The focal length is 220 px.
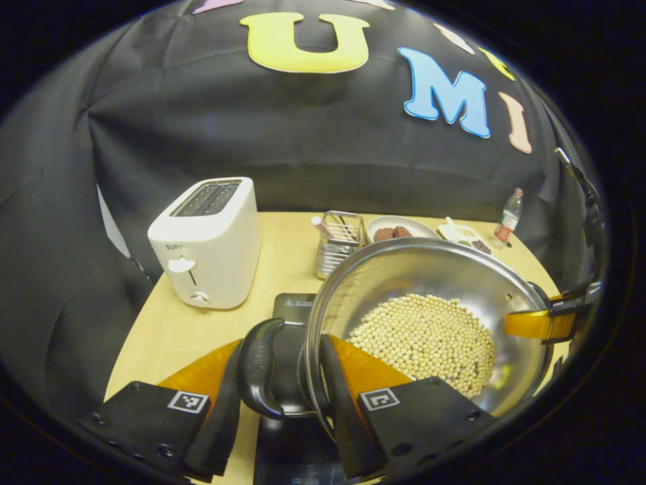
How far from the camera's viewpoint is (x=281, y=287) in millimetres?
399

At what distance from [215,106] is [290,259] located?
1.593ft

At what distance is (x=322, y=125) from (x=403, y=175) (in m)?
0.28

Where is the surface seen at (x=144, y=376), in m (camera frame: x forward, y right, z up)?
(0.181, -0.263, -0.246)

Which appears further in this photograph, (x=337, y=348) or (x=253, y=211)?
(x=253, y=211)

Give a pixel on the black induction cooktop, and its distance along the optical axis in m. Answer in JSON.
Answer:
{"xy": [290, 306], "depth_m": 0.302}

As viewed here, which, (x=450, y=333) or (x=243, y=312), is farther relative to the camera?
(x=243, y=312)

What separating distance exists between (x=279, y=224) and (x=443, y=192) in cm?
55.3

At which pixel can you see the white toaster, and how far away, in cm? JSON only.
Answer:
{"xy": [206, 242], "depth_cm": 24.3}

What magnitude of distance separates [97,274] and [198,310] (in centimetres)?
44.8

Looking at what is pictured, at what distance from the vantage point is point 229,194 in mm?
351

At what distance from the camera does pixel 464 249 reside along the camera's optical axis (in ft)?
0.81

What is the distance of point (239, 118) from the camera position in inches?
16.99

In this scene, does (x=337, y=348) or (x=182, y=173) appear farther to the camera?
(x=182, y=173)

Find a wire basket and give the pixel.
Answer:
(338, 240)

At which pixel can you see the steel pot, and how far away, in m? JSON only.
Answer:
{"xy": [428, 323], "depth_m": 0.224}

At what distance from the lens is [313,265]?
46.0cm

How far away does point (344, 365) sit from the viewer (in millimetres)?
103

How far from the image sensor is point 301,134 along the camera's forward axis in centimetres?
49.0

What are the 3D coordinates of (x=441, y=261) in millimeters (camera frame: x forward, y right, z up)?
(251, 158, -27)

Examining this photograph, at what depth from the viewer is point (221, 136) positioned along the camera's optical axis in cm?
45.2
